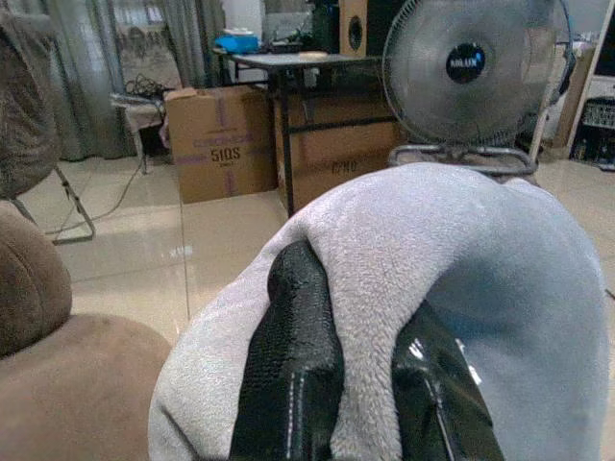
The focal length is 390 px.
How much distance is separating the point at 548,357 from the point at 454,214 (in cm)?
5.7

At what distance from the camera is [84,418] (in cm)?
49.7

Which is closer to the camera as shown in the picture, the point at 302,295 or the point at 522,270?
the point at 302,295

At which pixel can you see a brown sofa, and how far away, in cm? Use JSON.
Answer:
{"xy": [59, 384], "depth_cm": 54.8}

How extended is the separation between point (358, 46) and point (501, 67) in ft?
1.765

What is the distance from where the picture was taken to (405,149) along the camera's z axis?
128.1cm

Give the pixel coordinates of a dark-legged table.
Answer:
(297, 68)

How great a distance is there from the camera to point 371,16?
1274 millimetres

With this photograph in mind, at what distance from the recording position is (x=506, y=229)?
92 mm

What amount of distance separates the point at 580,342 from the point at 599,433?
2.9 centimetres

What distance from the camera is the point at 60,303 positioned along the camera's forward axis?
680 millimetres

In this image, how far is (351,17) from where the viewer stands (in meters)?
1.377

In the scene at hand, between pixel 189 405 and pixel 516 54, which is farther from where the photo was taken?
pixel 516 54

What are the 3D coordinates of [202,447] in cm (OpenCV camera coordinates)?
(-2.2, 4.4, 7.9)

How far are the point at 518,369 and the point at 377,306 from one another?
68mm

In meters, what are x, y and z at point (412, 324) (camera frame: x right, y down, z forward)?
(0.016, 0.015, 0.063)

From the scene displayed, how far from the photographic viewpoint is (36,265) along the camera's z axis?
0.636 m

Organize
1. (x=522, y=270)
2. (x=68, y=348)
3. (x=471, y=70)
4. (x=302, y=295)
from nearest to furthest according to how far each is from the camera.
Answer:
(x=302, y=295)
(x=522, y=270)
(x=68, y=348)
(x=471, y=70)

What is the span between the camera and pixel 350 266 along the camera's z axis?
0.219 feet
